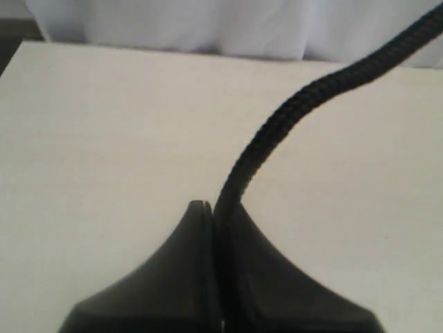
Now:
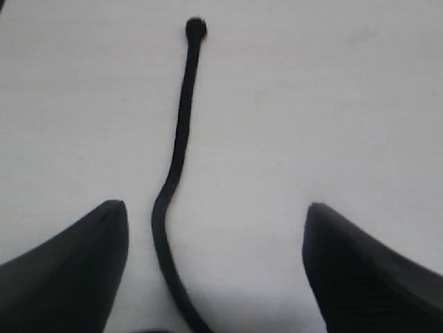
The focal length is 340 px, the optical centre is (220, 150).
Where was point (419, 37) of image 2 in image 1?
[339, 158]
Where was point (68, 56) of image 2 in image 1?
[37, 165]
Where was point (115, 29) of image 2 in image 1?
[83, 141]
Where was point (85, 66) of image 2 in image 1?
[51, 175]
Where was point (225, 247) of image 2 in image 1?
out of view
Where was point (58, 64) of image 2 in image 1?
[26, 173]
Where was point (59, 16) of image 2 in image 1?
[32, 128]
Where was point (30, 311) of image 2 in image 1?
on the gripper
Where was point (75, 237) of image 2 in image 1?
on the gripper
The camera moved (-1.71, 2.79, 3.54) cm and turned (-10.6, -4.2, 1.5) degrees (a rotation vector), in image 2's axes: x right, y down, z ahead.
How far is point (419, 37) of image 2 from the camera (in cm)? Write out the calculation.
Same point in image 1: (339, 158)
Lens distortion: small
Without the rotation = (339, 158) rotated by (10.6, 4.2, -1.5) degrees = (369, 90)
Shift in y = 90 - 37 = 53 px
Pixels from centre = 90 - 150 = -60 px
Depth = (focal length · move down - pixels from centre · move ahead) / shift = (340 · 2.79 - (-60) · 3.54) / 53 = (948.6 - (-212.4)) / 53 = 1161 / 53 = 21.9 cm
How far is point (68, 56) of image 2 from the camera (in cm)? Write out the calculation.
Same point in image 1: (37, 165)
Lens distortion: small
Without the rotation = (37, 165) rotated by (10.6, 4.2, -1.5) degrees = (66, 107)
Shift in y = 107 - 56 = 51 px
Pixels from centre = 107 - 150 = -43 px
Depth = (focal length · move down - pixels from centre · move ahead) / shift = (340 · 2.79 - (-43) · 3.54) / 51 = (948.6 - (-152.22)) / 51 = 1100.82 / 51 = 21.6 cm
